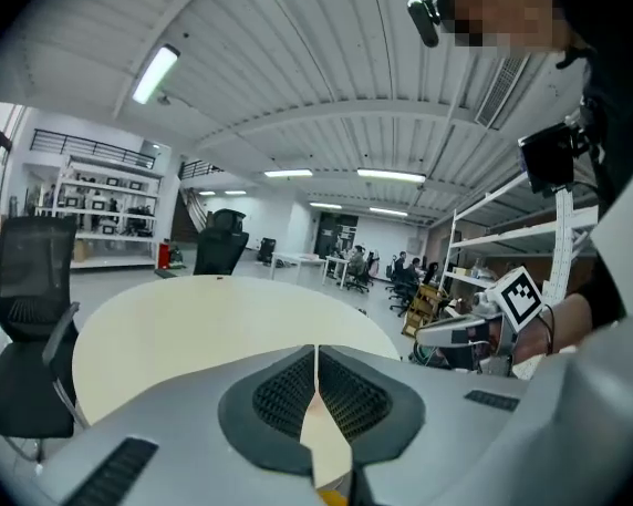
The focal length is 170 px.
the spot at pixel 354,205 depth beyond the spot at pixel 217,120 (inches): 106
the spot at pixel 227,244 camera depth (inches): 46
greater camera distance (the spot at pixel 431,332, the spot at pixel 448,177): spot at pixel 448,177
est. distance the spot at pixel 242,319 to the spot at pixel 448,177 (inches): 162
